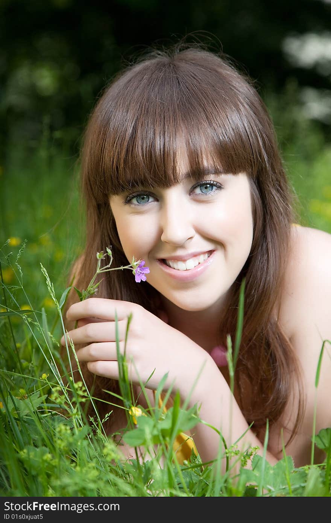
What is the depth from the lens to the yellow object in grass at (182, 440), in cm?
134.9
